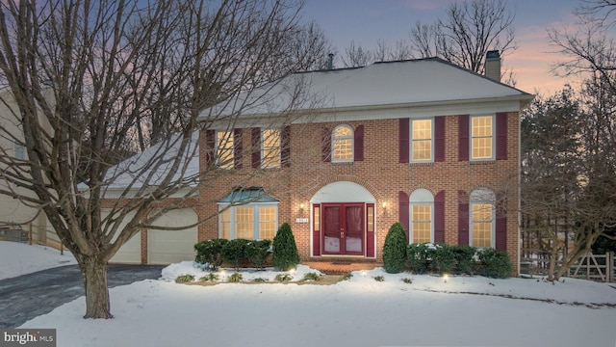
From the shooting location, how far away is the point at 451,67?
16.7 meters

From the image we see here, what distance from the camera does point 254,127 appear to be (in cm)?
1586

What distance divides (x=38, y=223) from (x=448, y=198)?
67.8 feet

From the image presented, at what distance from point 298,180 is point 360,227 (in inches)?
110

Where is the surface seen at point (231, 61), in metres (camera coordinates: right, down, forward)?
(-1.40, -2.05, 8.20)

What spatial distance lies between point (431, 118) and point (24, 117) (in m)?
12.0

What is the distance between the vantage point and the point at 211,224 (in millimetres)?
17266

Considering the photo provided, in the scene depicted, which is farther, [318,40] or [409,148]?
[318,40]

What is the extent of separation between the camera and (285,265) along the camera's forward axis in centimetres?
1483

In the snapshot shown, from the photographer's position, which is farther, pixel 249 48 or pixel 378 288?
pixel 378 288

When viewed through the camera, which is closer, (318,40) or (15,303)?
(15,303)

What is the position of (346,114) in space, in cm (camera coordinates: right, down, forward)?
(136, -212, 1605)

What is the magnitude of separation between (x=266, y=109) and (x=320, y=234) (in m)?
4.91

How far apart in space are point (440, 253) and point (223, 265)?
752cm

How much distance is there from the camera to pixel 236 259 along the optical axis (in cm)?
1560

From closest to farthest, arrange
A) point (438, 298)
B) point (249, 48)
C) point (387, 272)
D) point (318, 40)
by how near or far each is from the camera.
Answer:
point (249, 48), point (438, 298), point (387, 272), point (318, 40)

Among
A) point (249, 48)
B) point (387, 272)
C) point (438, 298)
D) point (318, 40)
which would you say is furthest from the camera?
point (318, 40)

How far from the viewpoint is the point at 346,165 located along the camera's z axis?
1619cm

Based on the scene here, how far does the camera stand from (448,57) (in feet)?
96.7

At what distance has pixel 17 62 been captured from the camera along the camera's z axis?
764 centimetres

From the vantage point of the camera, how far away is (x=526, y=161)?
73.3 feet

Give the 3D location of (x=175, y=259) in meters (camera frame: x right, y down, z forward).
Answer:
(-5.39, 3.51, 18.27)

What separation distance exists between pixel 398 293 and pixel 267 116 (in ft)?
20.9
